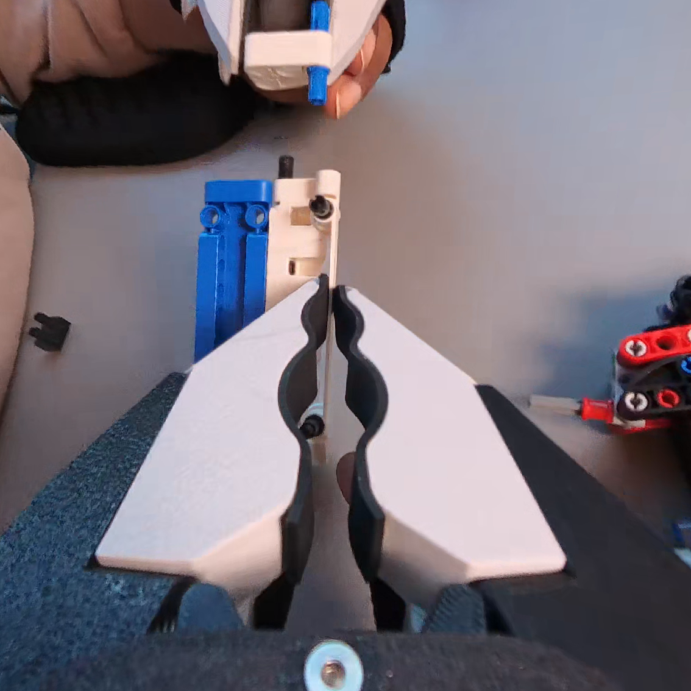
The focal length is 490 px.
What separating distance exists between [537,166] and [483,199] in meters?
0.026

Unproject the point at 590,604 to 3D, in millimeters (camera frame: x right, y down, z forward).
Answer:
(30, 31, 61)

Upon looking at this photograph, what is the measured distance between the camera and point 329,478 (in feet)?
0.598

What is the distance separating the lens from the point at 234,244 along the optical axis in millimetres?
153

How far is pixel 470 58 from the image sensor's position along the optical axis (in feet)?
0.805

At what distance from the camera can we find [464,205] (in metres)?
0.211

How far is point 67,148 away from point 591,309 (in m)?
0.307

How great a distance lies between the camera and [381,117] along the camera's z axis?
247mm

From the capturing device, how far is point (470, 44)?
250 mm

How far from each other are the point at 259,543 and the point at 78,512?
0.026 m

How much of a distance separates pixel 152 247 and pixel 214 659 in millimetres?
243

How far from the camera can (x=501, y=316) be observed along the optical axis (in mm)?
187

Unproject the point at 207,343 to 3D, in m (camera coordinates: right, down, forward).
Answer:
(-0.042, -0.001, 0.149)

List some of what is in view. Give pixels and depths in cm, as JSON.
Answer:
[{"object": "grey table", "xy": [543, 138], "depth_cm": 21.3}, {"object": "blue pin", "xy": [319, 88], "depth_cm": 12.3}]

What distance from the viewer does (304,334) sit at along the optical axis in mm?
108

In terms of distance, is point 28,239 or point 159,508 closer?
point 159,508
